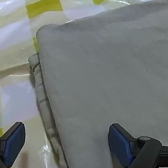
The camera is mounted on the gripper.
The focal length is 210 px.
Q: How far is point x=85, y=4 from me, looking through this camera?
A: 32.0 cm
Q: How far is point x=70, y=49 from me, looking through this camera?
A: 21.2 cm
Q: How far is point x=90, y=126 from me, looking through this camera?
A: 16.5 cm
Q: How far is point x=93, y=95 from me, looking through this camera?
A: 18.3 cm
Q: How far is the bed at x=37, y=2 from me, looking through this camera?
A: 34.1 cm
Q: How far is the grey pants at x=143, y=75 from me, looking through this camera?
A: 19.7 cm
